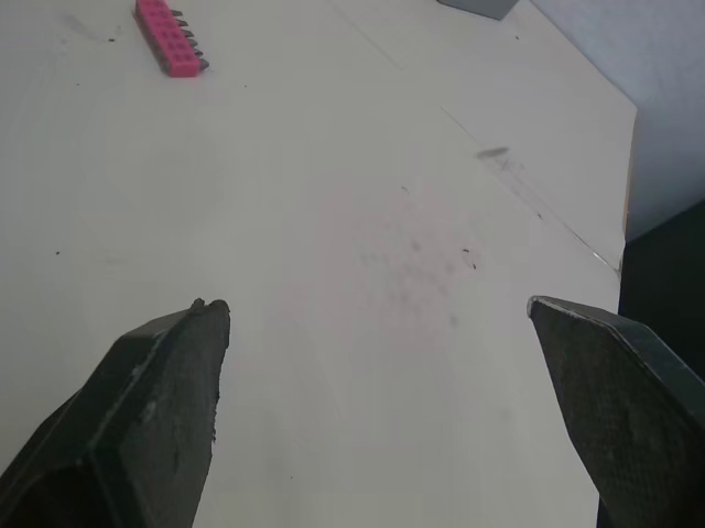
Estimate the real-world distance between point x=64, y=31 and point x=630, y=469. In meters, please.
0.272

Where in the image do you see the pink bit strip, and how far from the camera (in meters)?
x=169, y=37, 0.225 m

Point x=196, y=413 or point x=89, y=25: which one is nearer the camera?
point x=196, y=413

